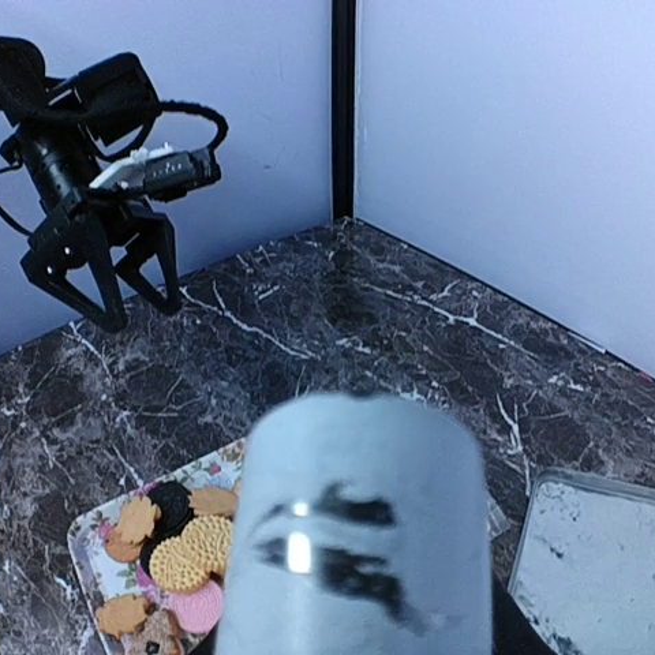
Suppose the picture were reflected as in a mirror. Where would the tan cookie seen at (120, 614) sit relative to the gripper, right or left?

right

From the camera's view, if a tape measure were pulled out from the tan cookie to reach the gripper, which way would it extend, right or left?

right

